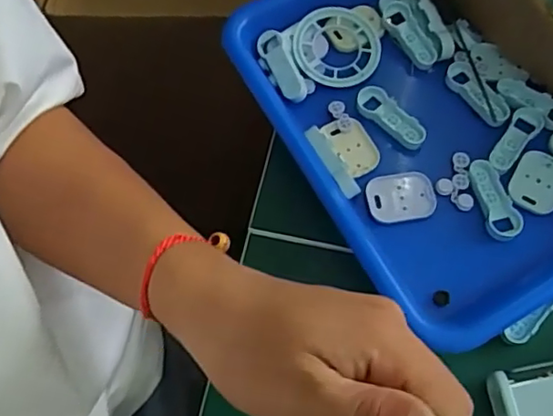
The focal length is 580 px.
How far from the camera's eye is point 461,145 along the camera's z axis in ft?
1.180

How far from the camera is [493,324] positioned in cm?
29.1

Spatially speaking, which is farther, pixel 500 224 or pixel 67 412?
pixel 500 224

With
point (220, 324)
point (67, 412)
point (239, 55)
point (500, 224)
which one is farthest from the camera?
point (239, 55)

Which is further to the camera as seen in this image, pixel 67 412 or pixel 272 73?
pixel 272 73

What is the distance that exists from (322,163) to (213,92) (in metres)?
0.199

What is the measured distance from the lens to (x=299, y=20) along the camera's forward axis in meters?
0.390

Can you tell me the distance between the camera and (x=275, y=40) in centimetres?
38.4

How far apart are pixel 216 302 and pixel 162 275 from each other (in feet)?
0.108

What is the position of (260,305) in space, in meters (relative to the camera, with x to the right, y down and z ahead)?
(-0.006, 0.036, 0.216)

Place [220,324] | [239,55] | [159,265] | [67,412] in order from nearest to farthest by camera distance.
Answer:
[220,324] < [159,265] < [67,412] < [239,55]

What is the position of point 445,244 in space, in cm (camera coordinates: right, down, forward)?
(9.8, 2.1, 33.4)

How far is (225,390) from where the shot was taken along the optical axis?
0.718ft

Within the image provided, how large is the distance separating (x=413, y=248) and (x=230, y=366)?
0.153 m

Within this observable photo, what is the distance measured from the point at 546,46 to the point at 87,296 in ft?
0.993

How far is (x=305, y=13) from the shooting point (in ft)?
1.282

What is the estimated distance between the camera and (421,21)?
1.263ft

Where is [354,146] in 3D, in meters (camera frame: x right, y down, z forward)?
(0.049, -0.038, 0.361)

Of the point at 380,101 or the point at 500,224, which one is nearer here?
the point at 500,224

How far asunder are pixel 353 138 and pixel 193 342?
0.181 metres

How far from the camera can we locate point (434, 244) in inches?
13.14

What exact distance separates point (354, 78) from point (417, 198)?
0.092 meters

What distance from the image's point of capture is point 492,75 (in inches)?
14.82
